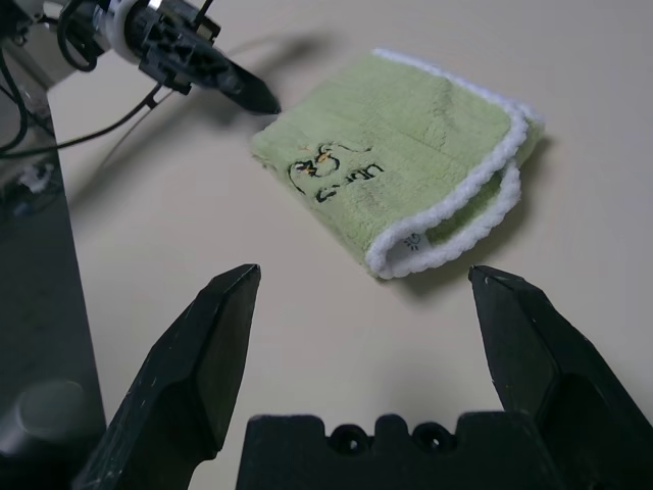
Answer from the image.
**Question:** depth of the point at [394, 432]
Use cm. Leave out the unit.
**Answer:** 6.4

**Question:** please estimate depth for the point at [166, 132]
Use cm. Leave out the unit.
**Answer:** 42.5

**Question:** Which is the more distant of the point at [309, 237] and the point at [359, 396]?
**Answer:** point at [309, 237]

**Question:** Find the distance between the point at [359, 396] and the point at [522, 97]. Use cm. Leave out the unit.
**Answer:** 22.6

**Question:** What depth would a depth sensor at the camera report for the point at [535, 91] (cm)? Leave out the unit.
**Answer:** 27.3

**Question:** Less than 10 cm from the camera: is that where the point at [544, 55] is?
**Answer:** No

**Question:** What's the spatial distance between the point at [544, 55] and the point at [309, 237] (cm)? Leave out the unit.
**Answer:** 21.8

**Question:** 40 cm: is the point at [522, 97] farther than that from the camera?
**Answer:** No

